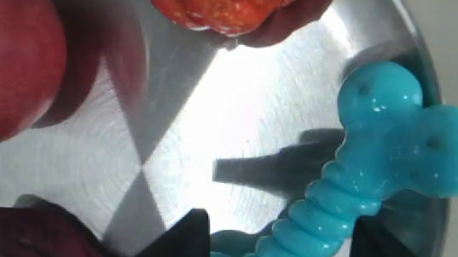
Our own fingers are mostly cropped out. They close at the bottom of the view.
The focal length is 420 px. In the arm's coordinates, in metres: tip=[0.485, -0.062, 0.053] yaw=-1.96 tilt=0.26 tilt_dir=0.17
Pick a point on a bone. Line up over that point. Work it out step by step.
Bone: at (341, 197)
Going straight down, the gripper lands at: (287, 218)
Error right in the image ≈ 0.019 m
Error up in the image ≈ 0.010 m
Image right, in the arm's axes = (cos(yaw), sin(yaw)) = (cos(-1.96), sin(-1.96)) = (-0.379, -0.925)
Image up, in the arm's axes = (-sin(yaw), cos(yaw)) = (0.925, -0.379)
Move = error right × image right + error up × image up = 0.019 × (-0.379, -0.925) + 0.010 × (0.925, -0.379) = (0.002, -0.021) m
Goal = tip + move = (0.485, -0.062) + (0.002, -0.021) = (0.487, -0.083) m
Length of the move = √(0.002² + (-0.021)²) = 0.021 m
Lined up already (within 0.02 m)? 0.021 ≥ 0.02, so no
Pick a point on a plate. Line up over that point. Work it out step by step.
Plate: at (197, 121)
Going straight down, the gripper lands at: (287, 218)
Error right in the image ≈ -0.044 m
Error up in the image ≈ 0.031 m
Image right, in the arm's axes = (cos(yaw), sin(yaw)) = (cos(-1.96), sin(-1.96)) = (-0.379, -0.925)
Image up, in the arm's axes = (-sin(yaw), cos(yaw)) = (0.925, -0.379)
Move = error right × image right + error up × image up = -0.044 × (-0.379, -0.925) + 0.031 × (0.925, -0.379) = (0.045, 0.029) m
Goal = tip + move = (0.485, -0.062) + (0.045, 0.029) = (0.530, -0.033) m
Length of the move = √(0.045² + 0.029²) = 0.054 m
Lined up already (within 0.02 m)? 0.054 ≥ 0.02, so no
